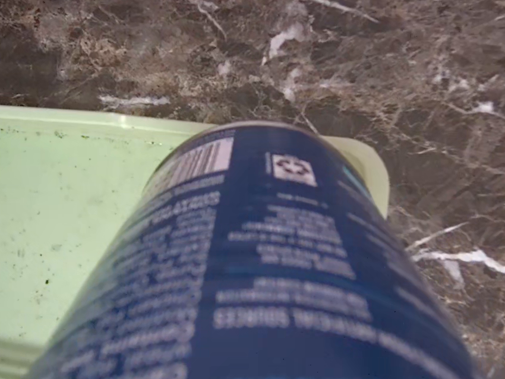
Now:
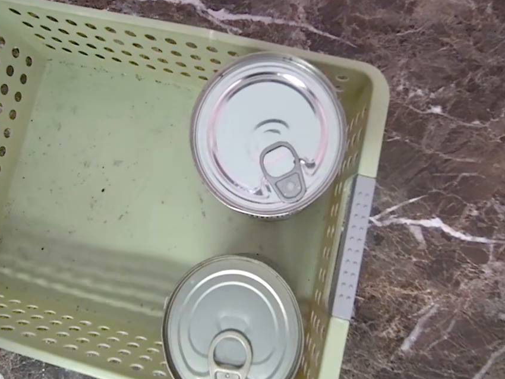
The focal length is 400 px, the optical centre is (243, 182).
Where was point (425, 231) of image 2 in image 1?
[464, 267]
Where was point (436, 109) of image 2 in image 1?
[485, 106]
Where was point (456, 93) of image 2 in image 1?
out of view
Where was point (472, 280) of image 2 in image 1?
out of view
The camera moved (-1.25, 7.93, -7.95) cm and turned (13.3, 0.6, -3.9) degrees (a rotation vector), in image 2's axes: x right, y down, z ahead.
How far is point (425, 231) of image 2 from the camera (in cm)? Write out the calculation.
Same point in image 1: (464, 267)
Lens distortion: small, but non-square pixels can throw off triangulation
Depth by eye ≈ 31.3 cm
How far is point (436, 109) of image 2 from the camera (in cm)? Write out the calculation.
Same point in image 1: (485, 106)
Lens distortion: small, but non-square pixels can throw off triangulation
Depth by eye ≈ 32.4 cm
